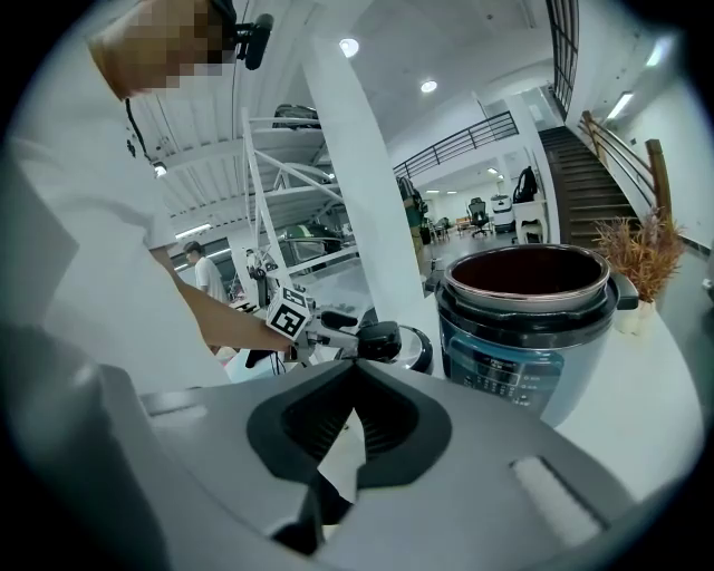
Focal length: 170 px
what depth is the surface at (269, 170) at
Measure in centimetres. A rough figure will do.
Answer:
Around 115 cm.
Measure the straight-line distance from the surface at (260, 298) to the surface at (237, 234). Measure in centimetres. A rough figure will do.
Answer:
Just about 344 cm.
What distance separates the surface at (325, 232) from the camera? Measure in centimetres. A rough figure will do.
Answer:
Around 103 cm.
